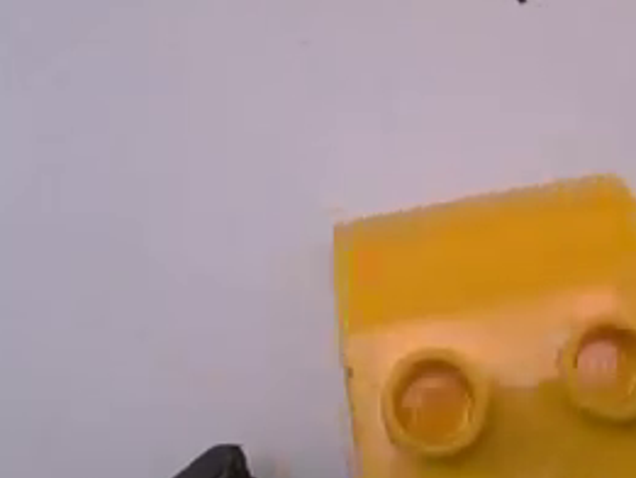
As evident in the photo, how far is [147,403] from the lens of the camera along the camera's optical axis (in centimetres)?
11.2

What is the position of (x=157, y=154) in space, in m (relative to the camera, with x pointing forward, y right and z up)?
(0.120, -0.019, 0.010)

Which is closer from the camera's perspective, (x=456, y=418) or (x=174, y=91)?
(x=456, y=418)

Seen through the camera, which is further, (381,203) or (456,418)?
(381,203)

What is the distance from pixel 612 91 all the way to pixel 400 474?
0.180ft

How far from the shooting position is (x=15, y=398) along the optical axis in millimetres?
115

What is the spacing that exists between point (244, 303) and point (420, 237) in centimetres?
2.6

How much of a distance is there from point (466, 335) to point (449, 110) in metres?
0.037

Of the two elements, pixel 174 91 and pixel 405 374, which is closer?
pixel 405 374

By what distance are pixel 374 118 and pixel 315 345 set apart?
0.091 feet

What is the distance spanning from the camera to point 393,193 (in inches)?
4.47

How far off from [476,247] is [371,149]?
0.028 meters

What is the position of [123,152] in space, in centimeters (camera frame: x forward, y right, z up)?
(12.0, -2.3, 1.1)

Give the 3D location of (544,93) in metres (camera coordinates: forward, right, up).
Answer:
(0.114, 0.028, 0.018)

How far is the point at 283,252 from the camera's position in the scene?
0.374ft

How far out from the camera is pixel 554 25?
11.6 centimetres

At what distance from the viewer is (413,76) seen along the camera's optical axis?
117mm

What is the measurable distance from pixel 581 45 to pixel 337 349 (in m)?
0.047

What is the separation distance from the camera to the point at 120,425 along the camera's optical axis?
0.368 ft

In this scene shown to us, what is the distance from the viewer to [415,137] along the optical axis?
11.5 centimetres

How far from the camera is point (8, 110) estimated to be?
12.4 centimetres
